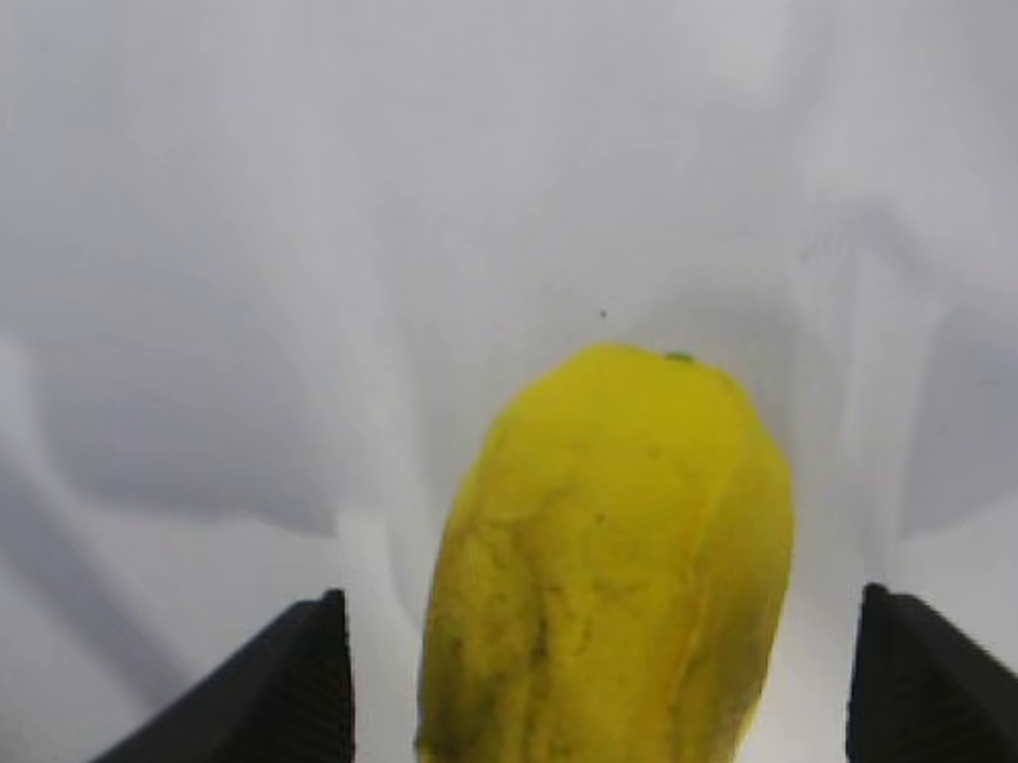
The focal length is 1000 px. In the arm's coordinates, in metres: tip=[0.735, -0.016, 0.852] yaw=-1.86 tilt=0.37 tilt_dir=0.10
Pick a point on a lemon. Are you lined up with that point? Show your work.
Lemon: at (602, 618)
Where the gripper would land: (596, 666)
Gap right in the picture ≈ 0.003 m
Gap up in the picture ≈ 0.009 m
Picture right, in the arm's axes = (cos(yaw), sin(yaw)) = (cos(-1.86), sin(-1.86)) = (-0.285, -0.958)
Picture up, in the arm's axes = (-sin(yaw), cos(yaw)) = (0.958, -0.285)
Move = gap right × picture right + gap up × picture up = 0.003 × (-0.285, -0.958) + 0.009 × (0.958, -0.285) = (0.008, -0.005) m
Target = tip + move = (0.735, -0.016) + (0.008, -0.005) = (0.743, -0.021) m
Length of the move = √(0.008² + (-0.005)²) = 0.009 m
Lined up (within 0.02 m)? 0.009 < 0.02, so yes
